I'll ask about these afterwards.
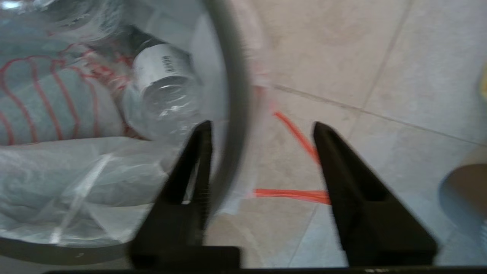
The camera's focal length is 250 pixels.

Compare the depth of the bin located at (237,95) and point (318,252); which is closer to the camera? The bin located at (237,95)
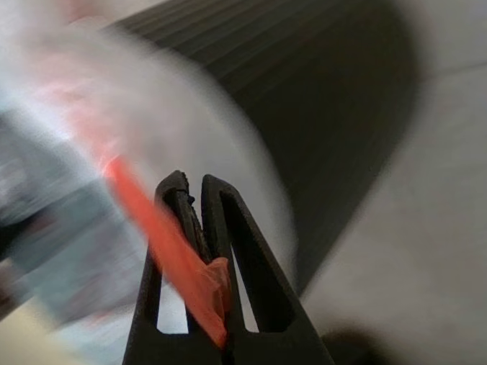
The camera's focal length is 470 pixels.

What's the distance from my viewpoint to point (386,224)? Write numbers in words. Forty-five centimetres
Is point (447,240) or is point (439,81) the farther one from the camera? Point (447,240)
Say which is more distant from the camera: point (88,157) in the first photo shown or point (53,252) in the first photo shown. Point (88,157) in the first photo shown
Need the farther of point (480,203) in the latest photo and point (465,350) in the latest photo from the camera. Point (465,350) in the latest photo
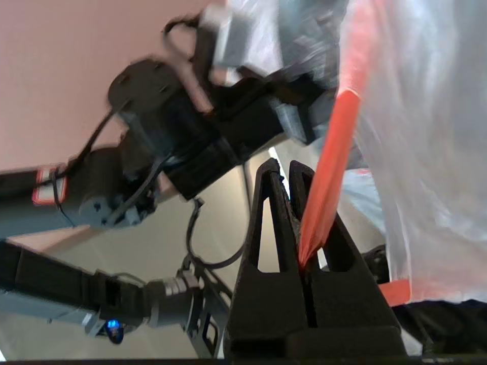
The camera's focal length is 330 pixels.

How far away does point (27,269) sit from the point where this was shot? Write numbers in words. Forty-four centimetres
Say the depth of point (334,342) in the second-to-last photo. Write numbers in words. Fifty-nine centimetres
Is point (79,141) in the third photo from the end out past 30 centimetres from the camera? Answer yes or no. No
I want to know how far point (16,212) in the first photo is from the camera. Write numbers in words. Eighteen centimetres
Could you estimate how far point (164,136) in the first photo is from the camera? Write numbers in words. Twenty-five centimetres
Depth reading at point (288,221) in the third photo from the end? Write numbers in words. Fifty-one centimetres
